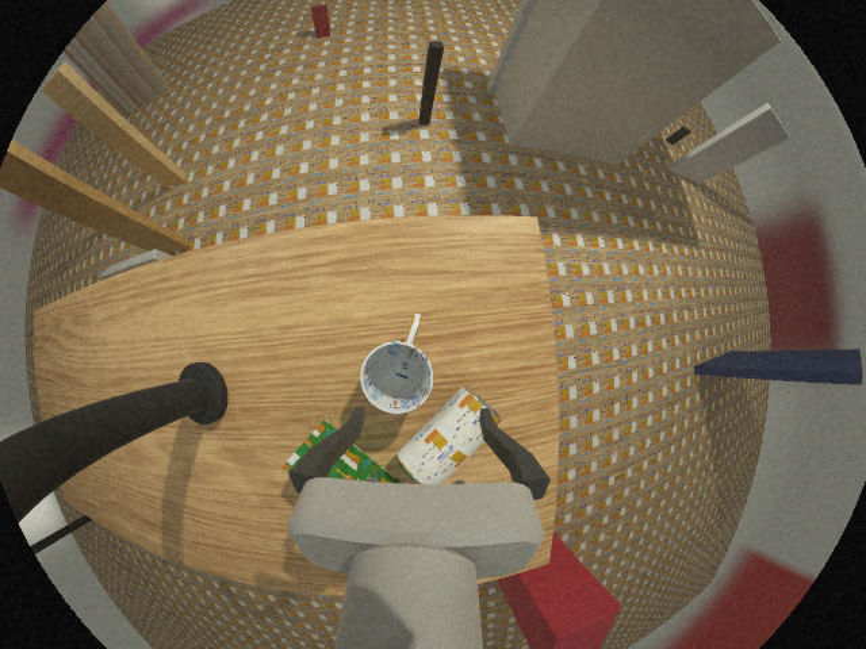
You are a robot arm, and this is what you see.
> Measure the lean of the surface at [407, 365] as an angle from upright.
~90 degrees
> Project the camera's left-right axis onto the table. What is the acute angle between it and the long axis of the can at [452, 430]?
~46 degrees
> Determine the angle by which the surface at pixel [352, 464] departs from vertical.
~0 degrees
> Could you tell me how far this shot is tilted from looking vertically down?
~7 degrees
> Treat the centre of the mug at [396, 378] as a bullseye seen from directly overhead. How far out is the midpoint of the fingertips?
~1.8 cm
